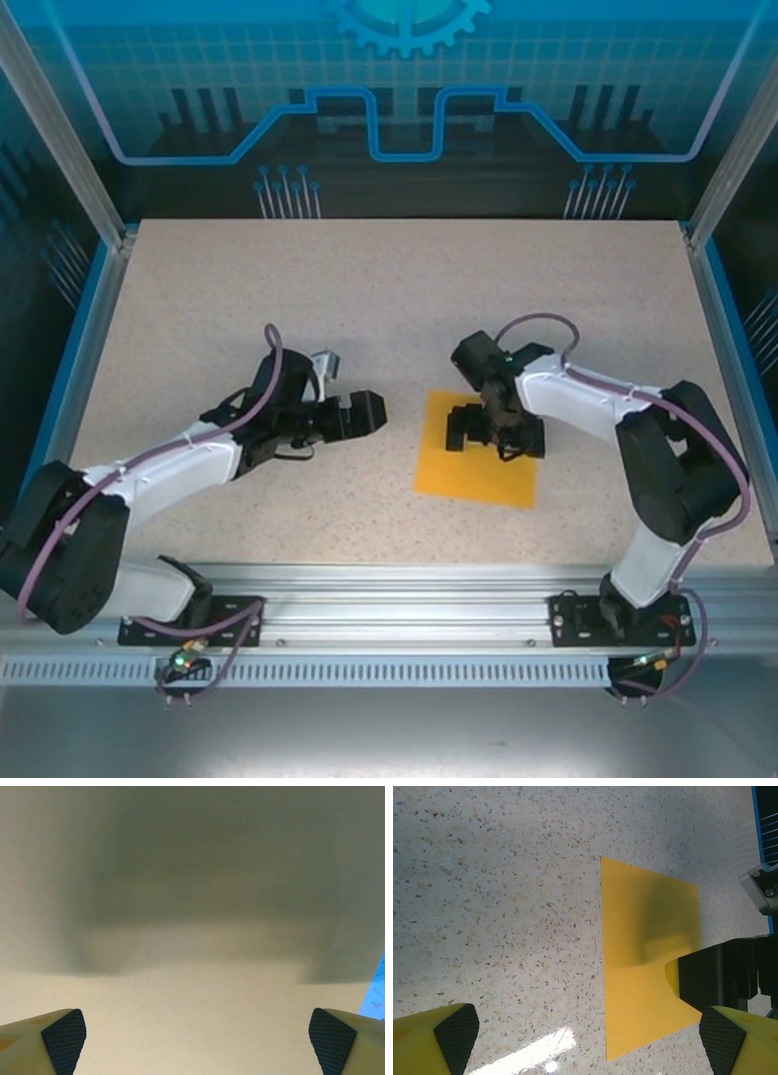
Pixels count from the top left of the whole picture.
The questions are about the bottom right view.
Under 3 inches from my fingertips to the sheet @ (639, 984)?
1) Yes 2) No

2

